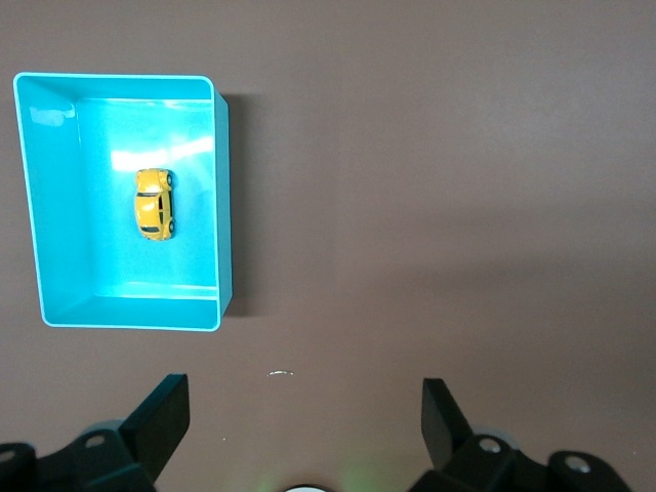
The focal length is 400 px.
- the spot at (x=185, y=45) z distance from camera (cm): 55.3
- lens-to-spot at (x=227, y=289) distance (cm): 57.5
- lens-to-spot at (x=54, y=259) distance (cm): 54.3
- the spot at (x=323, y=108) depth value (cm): 56.8
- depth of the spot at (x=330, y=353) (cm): 64.1
